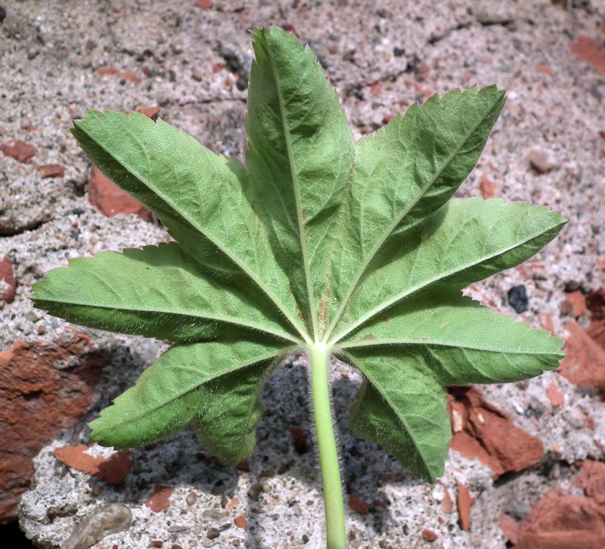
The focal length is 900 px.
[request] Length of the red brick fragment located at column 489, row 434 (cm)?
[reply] 2.3 centimetres
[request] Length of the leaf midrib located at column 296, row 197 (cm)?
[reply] 5.3 centimetres
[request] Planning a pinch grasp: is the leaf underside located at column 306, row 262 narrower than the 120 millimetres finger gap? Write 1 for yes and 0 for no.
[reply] 1
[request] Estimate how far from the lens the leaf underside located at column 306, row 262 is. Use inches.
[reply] 6.3 inches
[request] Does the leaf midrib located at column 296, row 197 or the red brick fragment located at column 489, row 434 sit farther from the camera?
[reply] the red brick fragment
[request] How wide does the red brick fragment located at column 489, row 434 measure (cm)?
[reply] 1.2 centimetres
